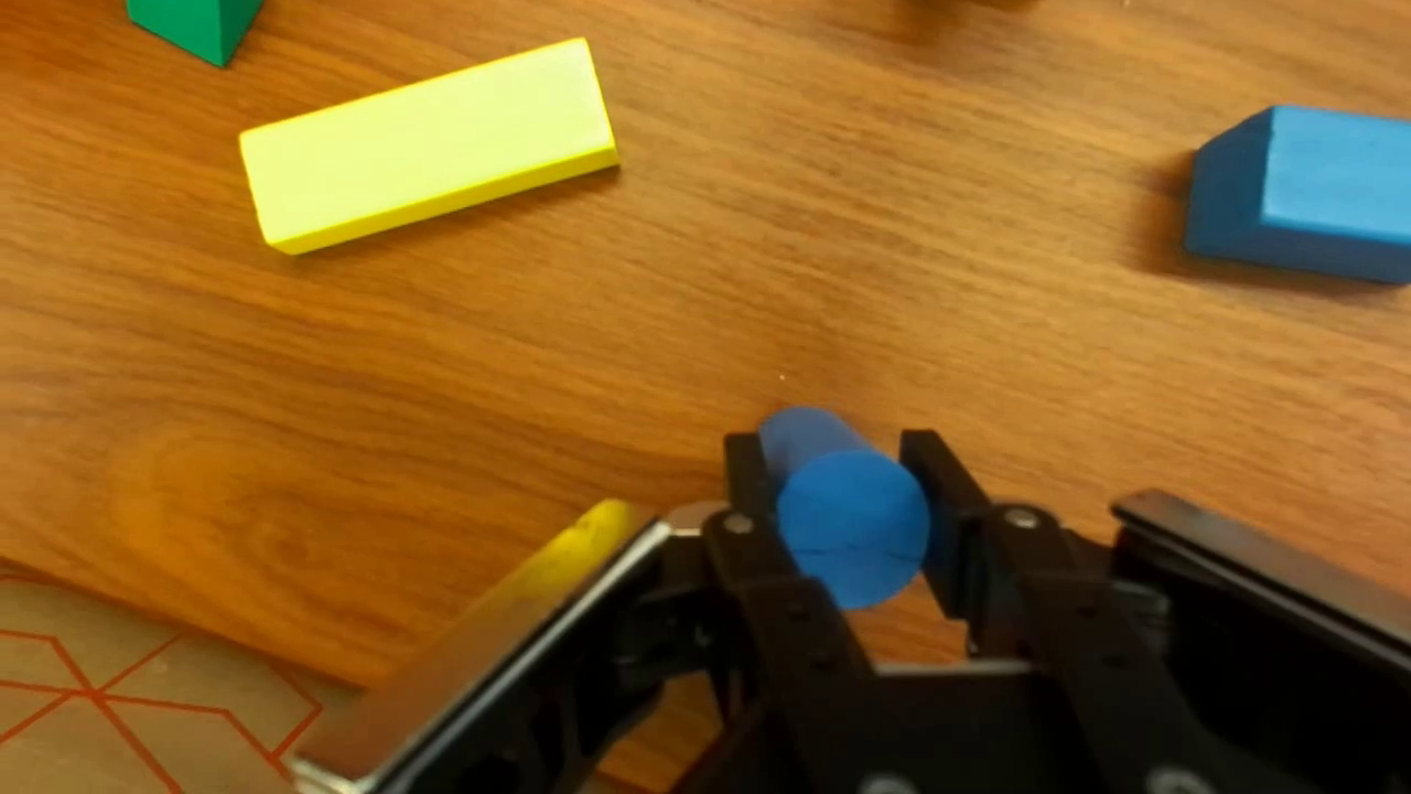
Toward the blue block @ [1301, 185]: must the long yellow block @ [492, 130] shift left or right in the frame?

Right

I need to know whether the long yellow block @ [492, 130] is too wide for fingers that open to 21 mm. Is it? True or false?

True

